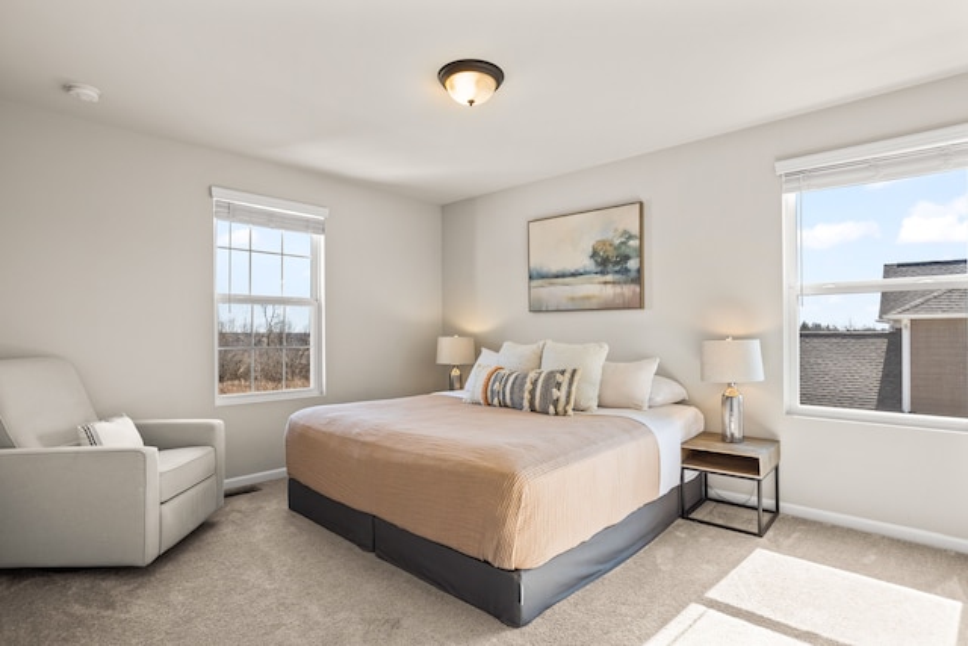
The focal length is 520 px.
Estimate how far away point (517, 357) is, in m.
3.850
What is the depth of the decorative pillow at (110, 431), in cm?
278.3
